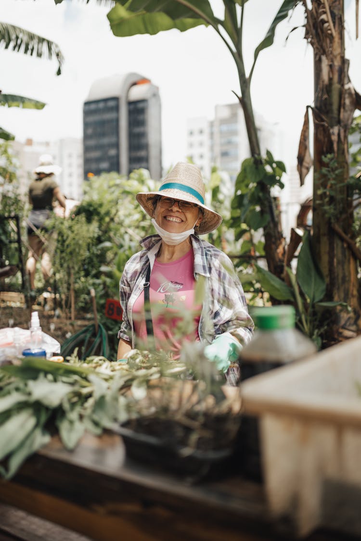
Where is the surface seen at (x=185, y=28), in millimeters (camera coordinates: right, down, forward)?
(32, -1704, 3283)

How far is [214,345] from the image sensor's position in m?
1.60

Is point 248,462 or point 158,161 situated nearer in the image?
point 248,462

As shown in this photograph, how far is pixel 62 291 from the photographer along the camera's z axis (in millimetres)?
4828

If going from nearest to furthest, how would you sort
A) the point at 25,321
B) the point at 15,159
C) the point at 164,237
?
the point at 164,237, the point at 25,321, the point at 15,159

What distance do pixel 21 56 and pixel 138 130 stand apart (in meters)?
12.5

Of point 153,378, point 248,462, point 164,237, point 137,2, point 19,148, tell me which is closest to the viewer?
point 248,462

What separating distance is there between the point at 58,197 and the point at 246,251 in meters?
2.72

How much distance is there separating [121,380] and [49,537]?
818 millimetres

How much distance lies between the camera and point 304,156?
9.82 feet

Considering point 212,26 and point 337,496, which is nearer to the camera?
point 337,496

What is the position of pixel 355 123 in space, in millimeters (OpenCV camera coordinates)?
(1226, -1032, 3270)

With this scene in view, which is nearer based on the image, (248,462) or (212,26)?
(248,462)

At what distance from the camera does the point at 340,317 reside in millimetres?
2934

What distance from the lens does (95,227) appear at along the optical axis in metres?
4.96

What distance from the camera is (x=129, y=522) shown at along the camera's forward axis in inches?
30.3

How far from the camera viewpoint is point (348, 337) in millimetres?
2959

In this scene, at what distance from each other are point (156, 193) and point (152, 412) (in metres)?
1.46

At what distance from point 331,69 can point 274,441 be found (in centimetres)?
277

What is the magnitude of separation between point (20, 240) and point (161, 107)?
12205 mm

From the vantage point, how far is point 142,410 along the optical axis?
0.82 m

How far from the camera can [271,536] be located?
0.65 m

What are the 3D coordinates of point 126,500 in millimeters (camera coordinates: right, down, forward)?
(-89, 379, 770)
